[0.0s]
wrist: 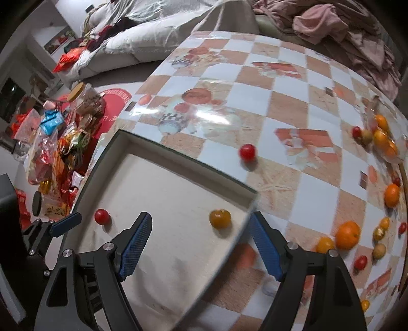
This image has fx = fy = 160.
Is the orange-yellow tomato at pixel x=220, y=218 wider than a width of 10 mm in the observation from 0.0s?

yes

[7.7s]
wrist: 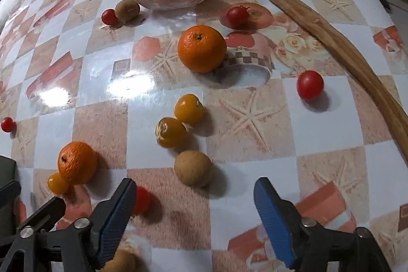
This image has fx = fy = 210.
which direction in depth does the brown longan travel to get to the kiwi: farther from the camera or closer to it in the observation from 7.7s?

farther

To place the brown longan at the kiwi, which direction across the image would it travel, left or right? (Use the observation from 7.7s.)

left

